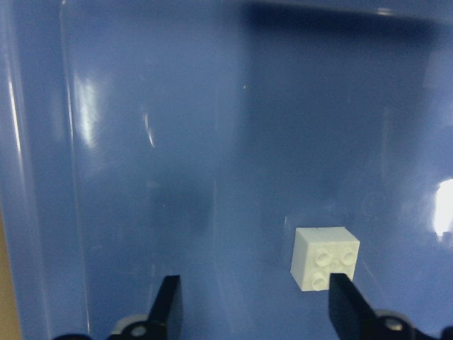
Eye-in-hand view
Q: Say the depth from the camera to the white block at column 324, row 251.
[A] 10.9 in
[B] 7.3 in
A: B
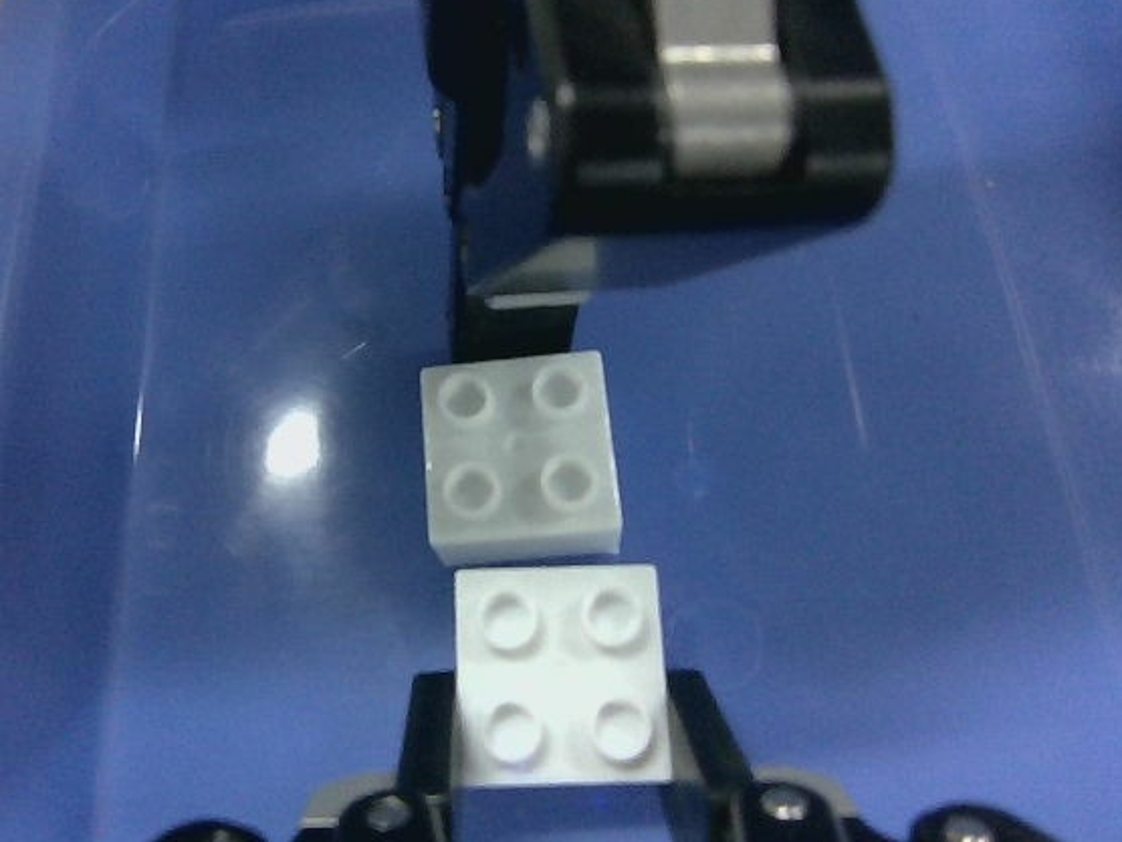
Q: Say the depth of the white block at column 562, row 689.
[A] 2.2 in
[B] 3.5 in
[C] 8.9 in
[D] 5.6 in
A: D
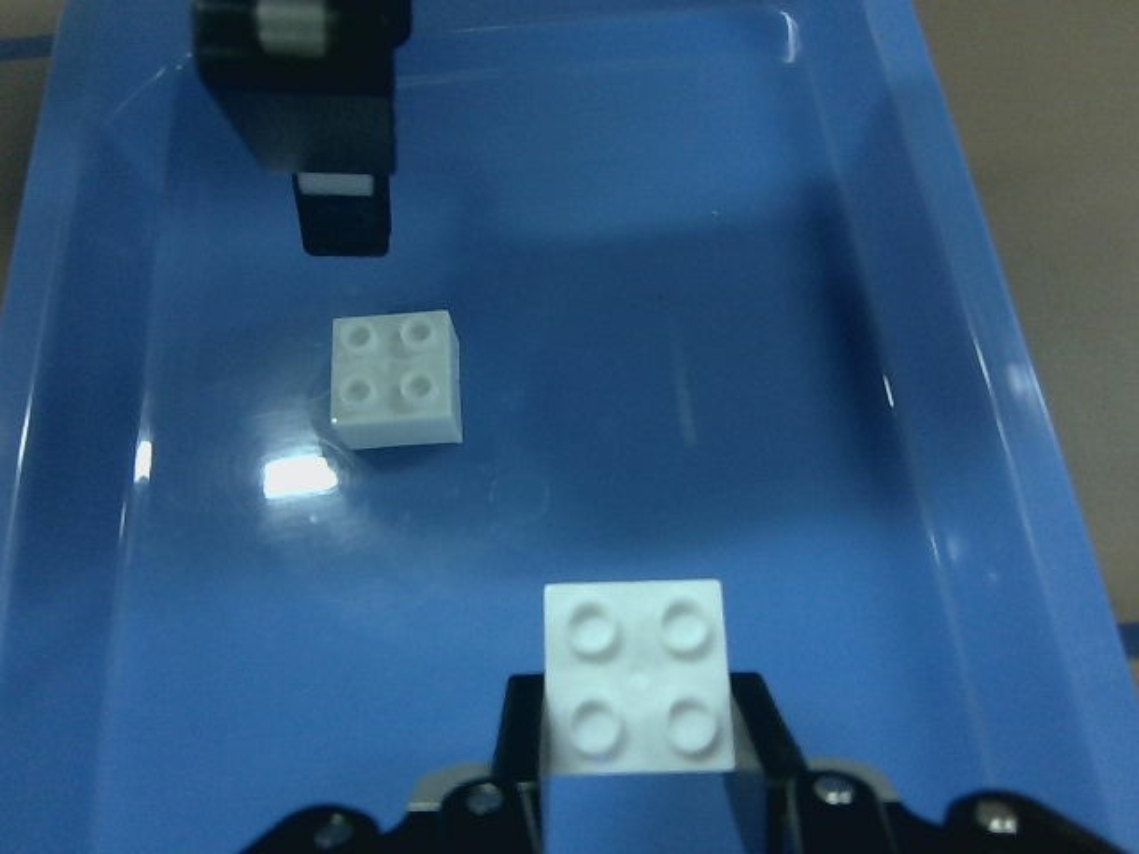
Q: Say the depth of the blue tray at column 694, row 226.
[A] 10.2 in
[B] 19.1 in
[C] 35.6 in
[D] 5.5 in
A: A
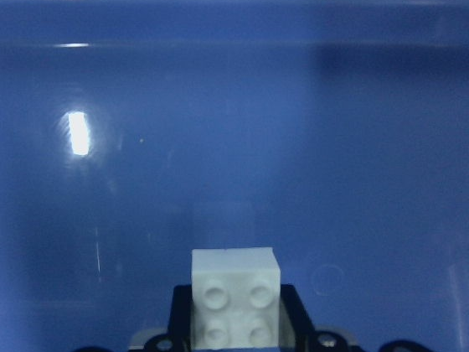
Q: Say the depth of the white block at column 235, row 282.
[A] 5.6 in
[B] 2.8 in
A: A
